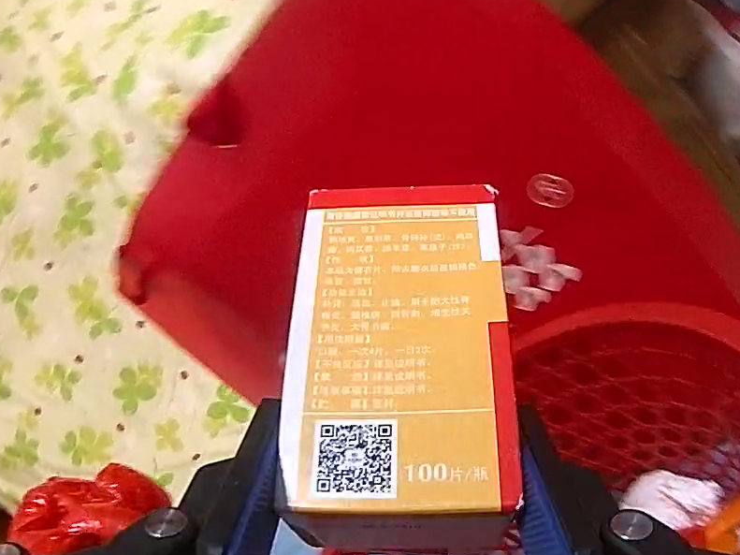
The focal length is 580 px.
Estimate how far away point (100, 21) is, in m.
0.97
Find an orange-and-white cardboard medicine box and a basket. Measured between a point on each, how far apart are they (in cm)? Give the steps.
Orange-and-white cardboard medicine box: pixel (399, 410), depth ≈ 10.7 cm
Basket: pixel (639, 388), depth ≈ 24.5 cm
Difference in the image plane ≈ 11.8 cm
Depth difference = 24.5 - 10.7 = 13.8 cm
Straight-line distance = √(difference in the image plane² + depth difference²) = √(11.8² + 13.8²) = 18.2 cm
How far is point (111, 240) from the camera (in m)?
1.18
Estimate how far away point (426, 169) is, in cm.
24.5
